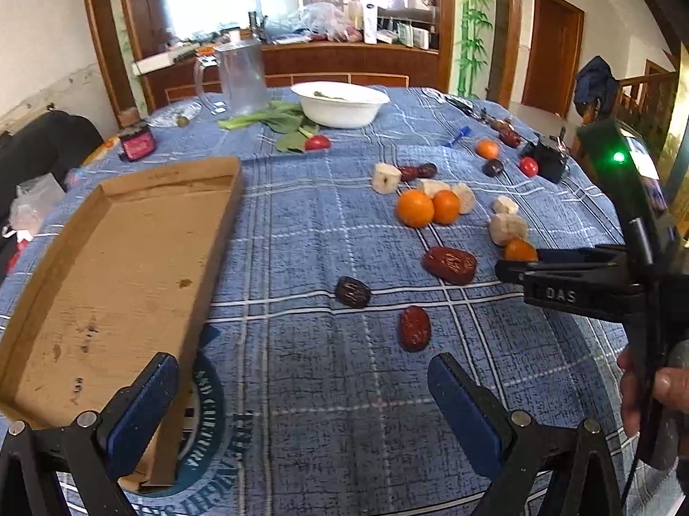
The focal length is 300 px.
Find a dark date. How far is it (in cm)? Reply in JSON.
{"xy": [352, 292], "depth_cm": 20.5}
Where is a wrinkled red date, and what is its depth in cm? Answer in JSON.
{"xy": [413, 320], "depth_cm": 18.1}
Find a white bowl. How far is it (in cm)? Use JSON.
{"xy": [357, 106], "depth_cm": 36.8}
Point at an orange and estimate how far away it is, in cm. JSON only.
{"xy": [413, 205], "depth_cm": 24.3}
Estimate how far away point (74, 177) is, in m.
0.800
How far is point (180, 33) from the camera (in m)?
0.956
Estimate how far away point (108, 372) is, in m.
0.177
